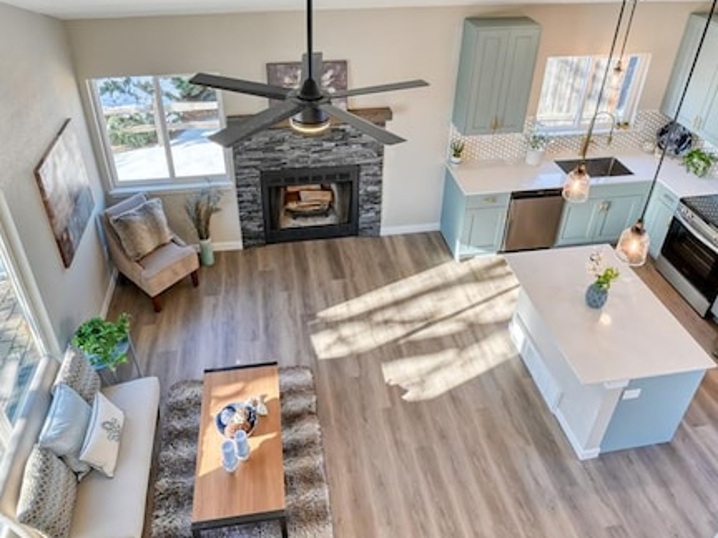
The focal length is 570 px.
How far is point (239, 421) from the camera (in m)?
3.766
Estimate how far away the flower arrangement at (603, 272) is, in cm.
428.1
